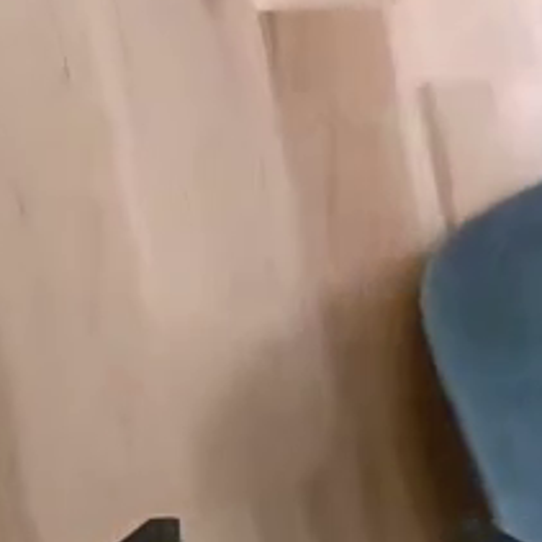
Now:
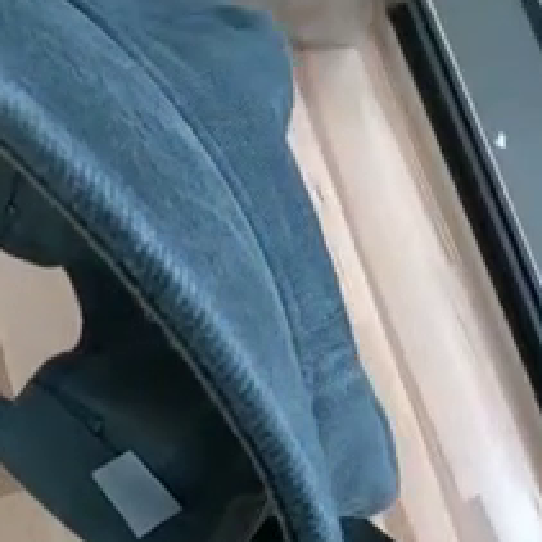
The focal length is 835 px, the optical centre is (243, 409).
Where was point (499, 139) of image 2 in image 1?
out of view
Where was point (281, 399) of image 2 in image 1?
moved
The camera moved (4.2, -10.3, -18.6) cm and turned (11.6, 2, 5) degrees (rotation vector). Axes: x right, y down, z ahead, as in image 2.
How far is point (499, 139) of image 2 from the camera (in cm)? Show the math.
In image 1: out of view, so can't triangulate
Estimated depth ≈ 186.8 cm
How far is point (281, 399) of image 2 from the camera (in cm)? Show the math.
In image 1: it moved, so can't triangulate
Estimated depth ≈ 8.8 cm
